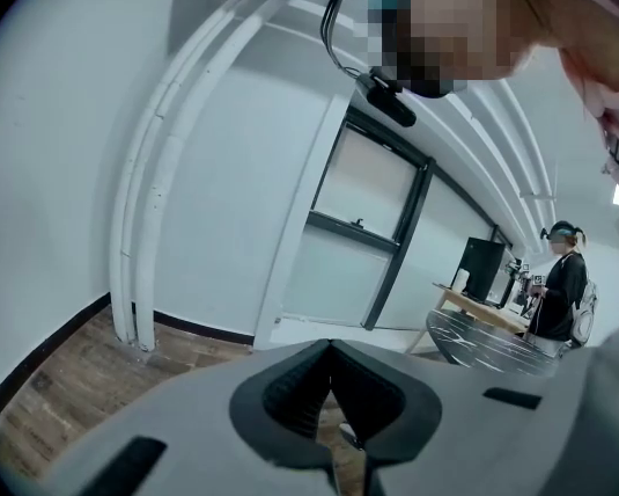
Operator: Which is farther from the spot the photo was taken from, pixel (474, 313) or pixel (449, 168)?
(1) pixel (474, 313)
(2) pixel (449, 168)
Robot: (2) pixel (449, 168)
Operator: i need the depth for pixel (446, 326)
(1) 8.7 inches
(2) 16.0 inches
Robot: (2) 16.0 inches
Operator: distance from camera to pixel (293, 136)?
(1) 49.5 inches
(2) 31.9 inches
Robot: (2) 31.9 inches
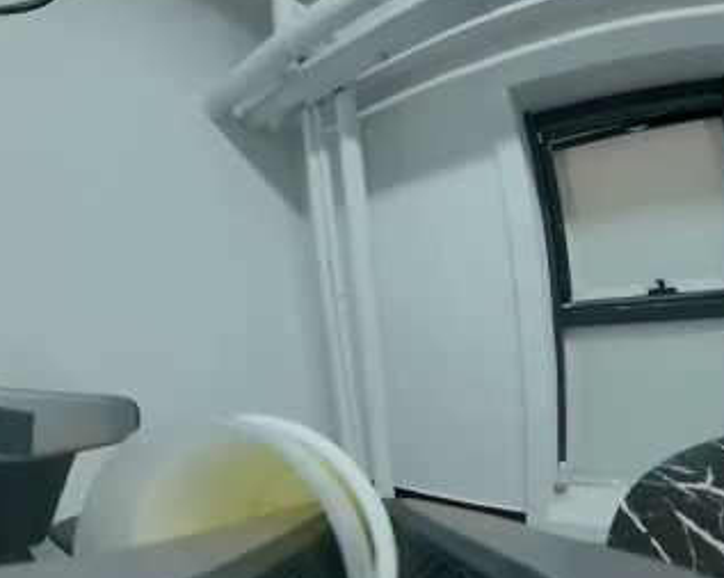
Operator: Which is farther from the spot the photo was taken from, pixel (405, 492) or pixel (117, 412)?
(1) pixel (117, 412)
(2) pixel (405, 492)
Robot: (2) pixel (405, 492)
Operator: i need the depth for pixel (558, 69)
(1) 23.5 inches
(2) 75.1 inches
(3) 134.1 inches
(4) 42.0 inches
Robot: (4) 42.0 inches
Operator: distance from camera to pixel (154, 220)?
(1) 48.2 inches
(2) 99.0 inches
Robot: (1) 48.2 inches
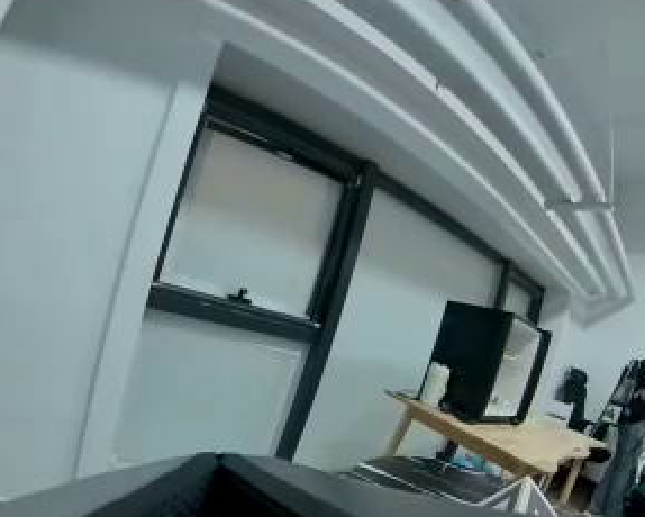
Operator: Which is farther from the spot the photo was taken from, pixel (138, 118) or pixel (455, 403)?
(1) pixel (138, 118)
(2) pixel (455, 403)
Robot: (2) pixel (455, 403)
Operator: i need the depth for pixel (153, 124)
(1) 49.4 inches
(2) 98.0 inches
(3) 69.6 inches
(4) 35.1 inches
Robot: (4) 35.1 inches
Operator: distance from camera to pixel (66, 225)?
(1) 29.4 inches
(2) 15.9 inches
Robot: (1) 29.4 inches
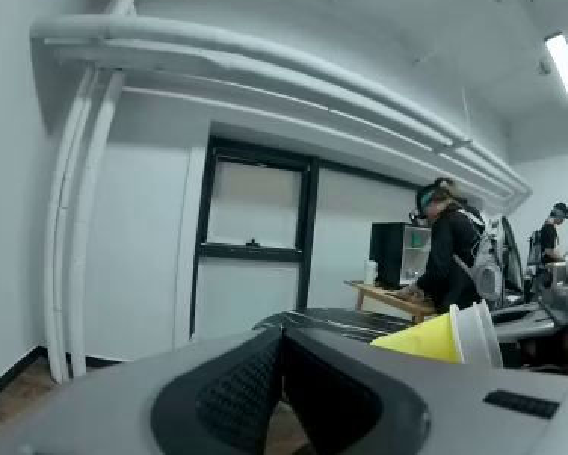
Operator: Which is farther from the spot the photo was taken from, pixel (379, 174) or pixel (426, 192)?
(1) pixel (426, 192)
(2) pixel (379, 174)
Robot: (2) pixel (379, 174)
Operator: i need the depth for pixel (101, 89)
(1) 28.0 inches
(2) 39.7 inches
Robot: (2) 39.7 inches
Operator: distance from camera to pixel (286, 180)?
(1) 77.2 inches
(2) 36.9 inches
Robot: (1) 77.2 inches
